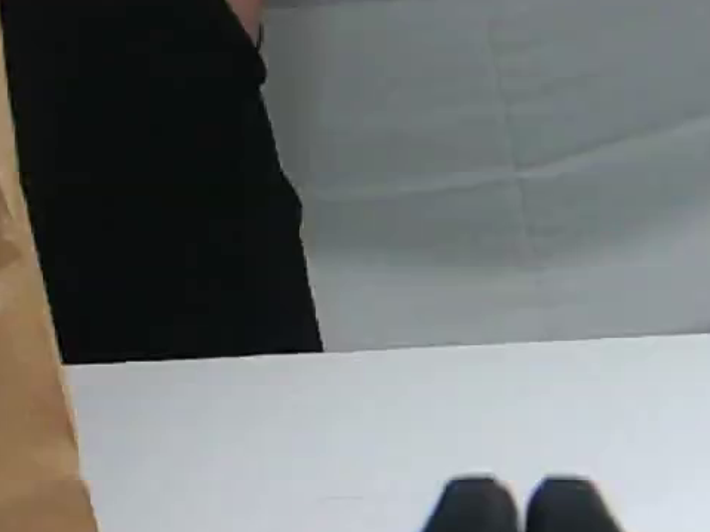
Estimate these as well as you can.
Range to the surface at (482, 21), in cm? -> approximately 116.3 cm
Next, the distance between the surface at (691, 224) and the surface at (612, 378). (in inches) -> approximately 24.6 in
